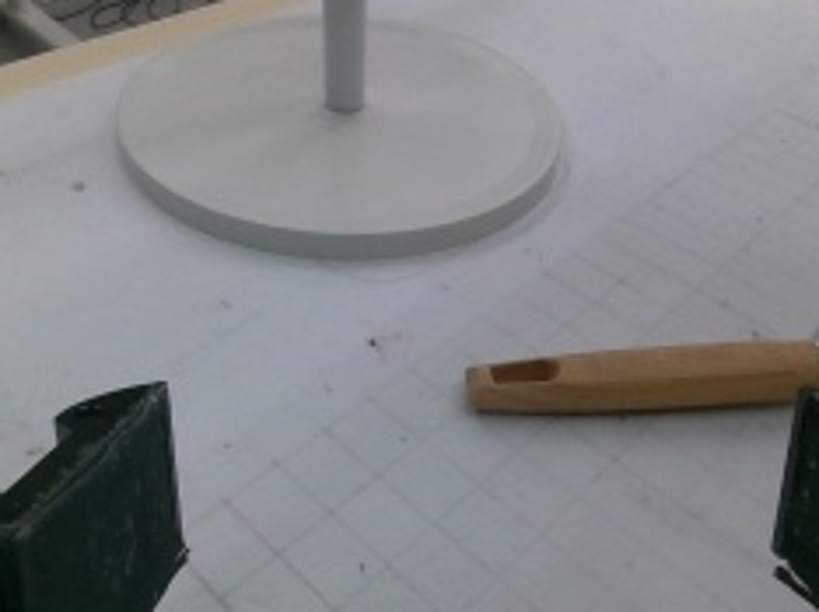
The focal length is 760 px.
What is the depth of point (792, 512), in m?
0.098
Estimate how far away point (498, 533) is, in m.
0.220
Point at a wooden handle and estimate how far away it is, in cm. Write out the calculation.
Pixel: (743, 372)
Endpoints: (647, 351), (651, 407)
Size in the image = √((651 − 647)² + (407 − 351)²) = 56 px
Actual size ≈ 1.8 cm
Depth = focal length × actual size ÷ size in the image = 760 × 1.8 ÷ 56 = 24.4 cm
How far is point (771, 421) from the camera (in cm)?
25.7
